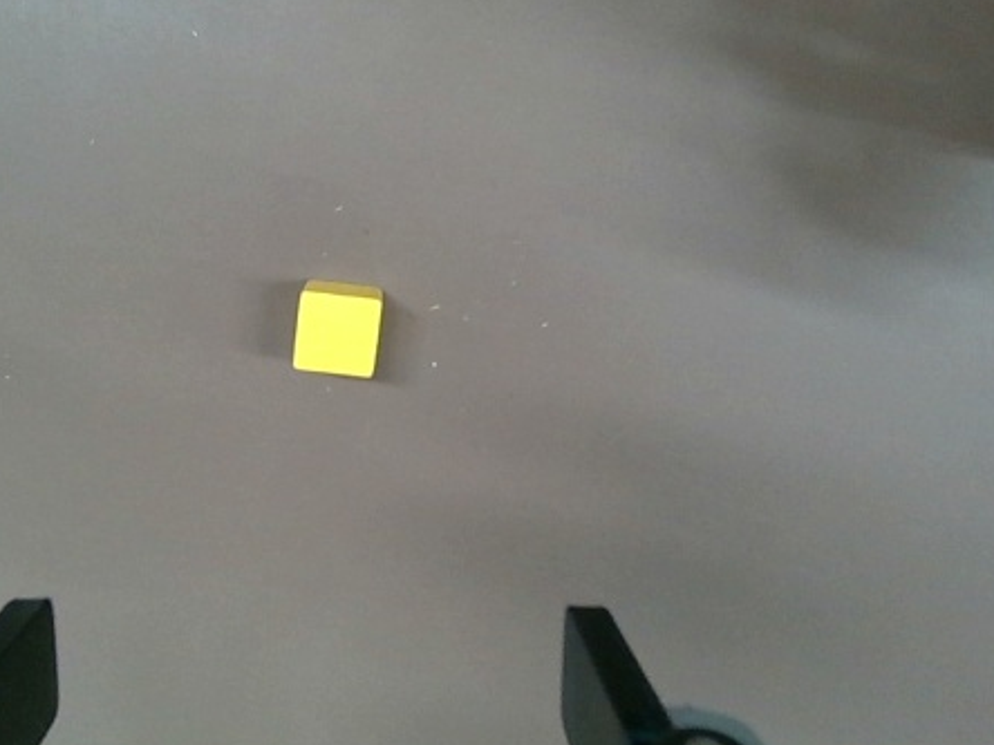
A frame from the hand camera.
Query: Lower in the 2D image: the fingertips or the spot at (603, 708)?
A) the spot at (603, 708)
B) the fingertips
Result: A
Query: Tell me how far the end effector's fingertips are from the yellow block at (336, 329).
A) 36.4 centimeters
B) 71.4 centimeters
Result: A
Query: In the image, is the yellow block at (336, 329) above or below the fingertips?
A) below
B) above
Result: B
